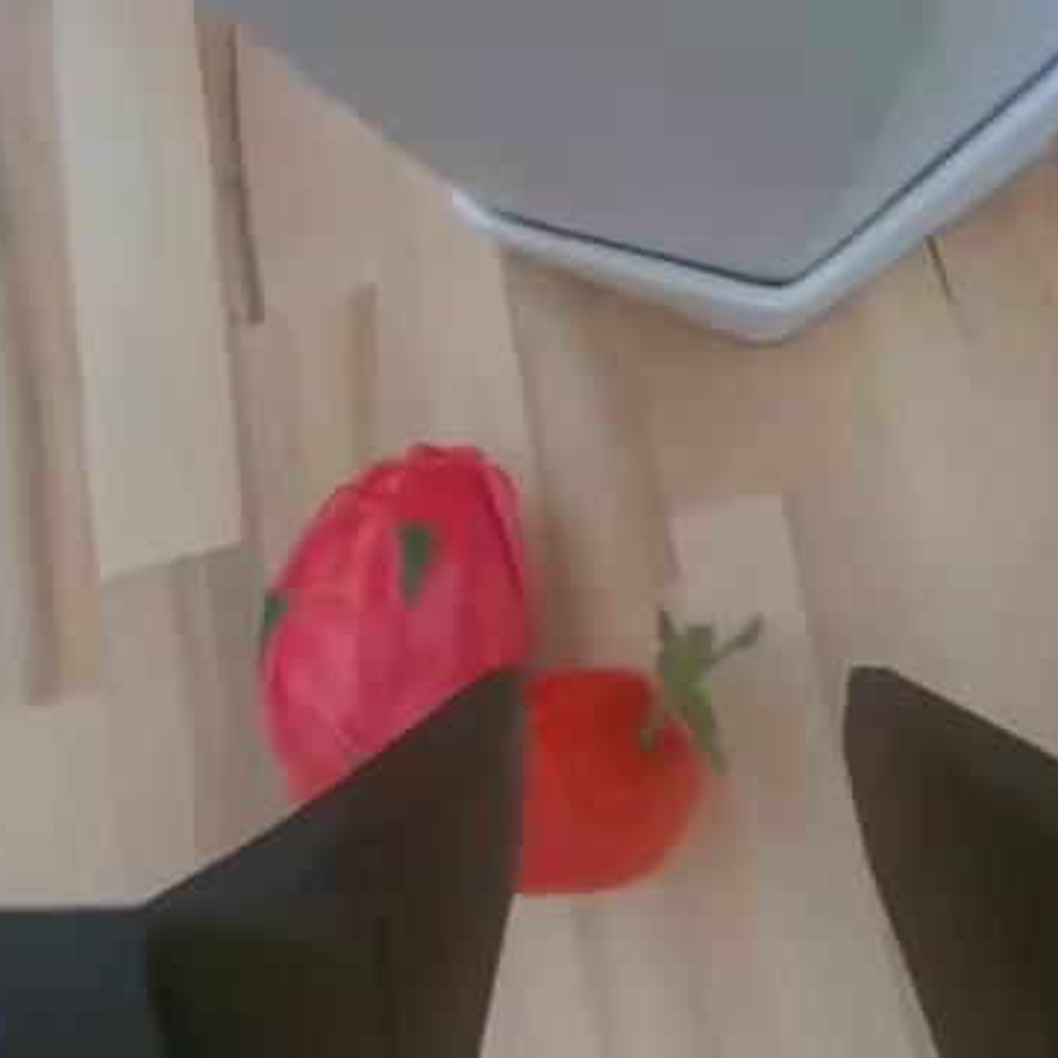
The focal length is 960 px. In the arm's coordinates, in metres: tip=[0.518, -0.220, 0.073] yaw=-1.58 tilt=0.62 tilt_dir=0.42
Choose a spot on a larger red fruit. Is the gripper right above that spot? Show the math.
Larger red fruit: pixel (398, 606)
Spot straight below the gripper: (779, 707)
Error right in the picture ≈ -0.056 m
Error up in the picture ≈ 0.015 m
Picture right, in the arm's axes = (cos(yaw), sin(yaw)) = (cos(-1.58), sin(-1.58)) = (-0.009, -1.000)
Picture up, in the arm's axes = (-sin(yaw), cos(yaw)) = (1.000, -0.009)
Move = error right * picture right + error up * picture up = -0.056 * (-0.009, -1.000) + 0.015 * (1.000, -0.009) = (0.016, 0.056) m
New position = tip + move = (0.518, -0.220) + (0.016, 0.056) = (0.534, -0.164) m
Distance to move = sqrt(0.016^2 + 0.056^2) = 0.058 m
Lined up (within 0.02 m)? 0.058 >= 0.02, so no
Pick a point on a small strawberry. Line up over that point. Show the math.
Small strawberry: pixel (612, 771)
Spot straight below the gripper: (779, 707)
Error right in the picture ≈ -0.023 m
Error up in the picture ≈ -0.011 m
Picture right, in the arm's axes = (cos(yaw), sin(yaw)) = (cos(-1.58), sin(-1.58)) = (-0.009, -1.000)
Picture up, in the arm's axes = (-sin(yaw), cos(yaw)) = (1.000, -0.009)
Move = error right * picture right + error up * picture up = -0.023 * (-0.009, -1.000) + (-0.011) * (1.000, -0.009) = (-0.011, 0.023) m
New position = tip + move = (0.518, -0.220) + (-0.011, 0.023) = (0.507, -0.197) m
Distance to move = sqrt((-0.011)^2 + 0.023^2) = 0.025 m
Already lined up (within 0.02 m)? 0.025 >= 0.02, so no
